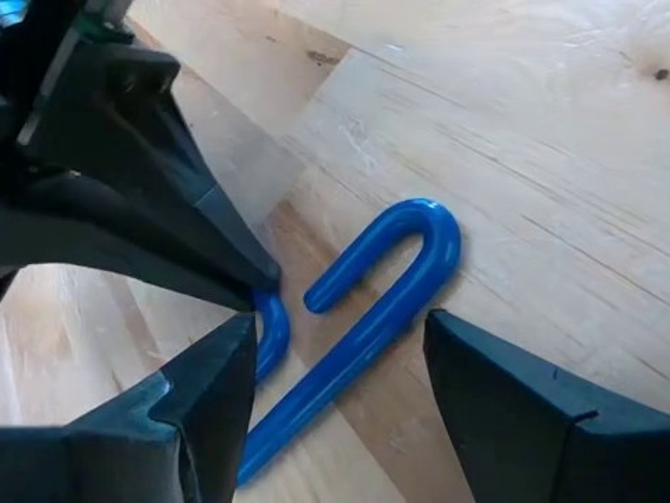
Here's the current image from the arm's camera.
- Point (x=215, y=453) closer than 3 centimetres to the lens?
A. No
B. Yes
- A. No
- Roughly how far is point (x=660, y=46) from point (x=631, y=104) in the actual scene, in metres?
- 0.013 metres
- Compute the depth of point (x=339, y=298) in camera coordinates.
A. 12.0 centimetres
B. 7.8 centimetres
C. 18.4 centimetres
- A. 12.0 centimetres
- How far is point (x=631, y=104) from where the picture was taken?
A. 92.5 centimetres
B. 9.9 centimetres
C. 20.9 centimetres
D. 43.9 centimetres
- B. 9.9 centimetres
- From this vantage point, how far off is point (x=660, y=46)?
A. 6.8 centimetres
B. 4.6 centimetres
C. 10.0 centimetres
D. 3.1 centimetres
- C. 10.0 centimetres
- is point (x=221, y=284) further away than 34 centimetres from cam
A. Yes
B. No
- B. No
